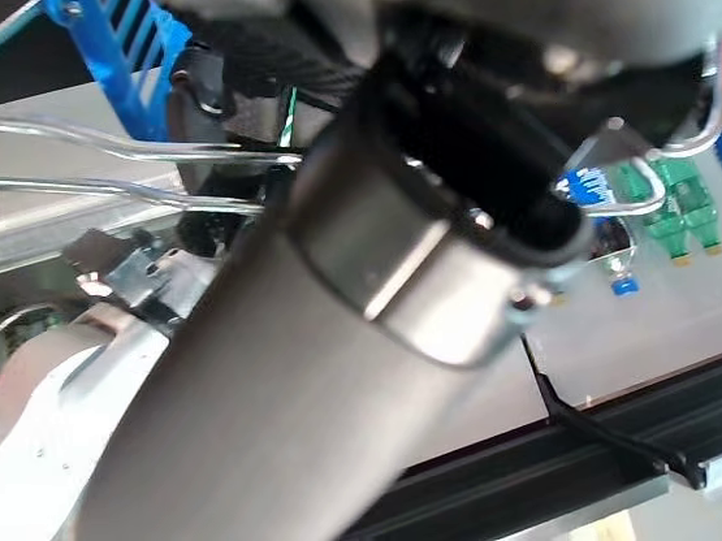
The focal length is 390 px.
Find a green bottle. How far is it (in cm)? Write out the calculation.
Pixel: (682, 180)
Edges: (679, 211), (710, 194)
Span in the image = √((710 − 679)² + (211 − 194)²) = 35 px
Actual span ≈ 6.0 cm
Depth = focal length × actual span / span in the image = 390 × 6.0 / 35 = 66.9 cm
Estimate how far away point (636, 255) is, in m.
0.692
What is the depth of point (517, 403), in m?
0.637
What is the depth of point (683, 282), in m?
0.684
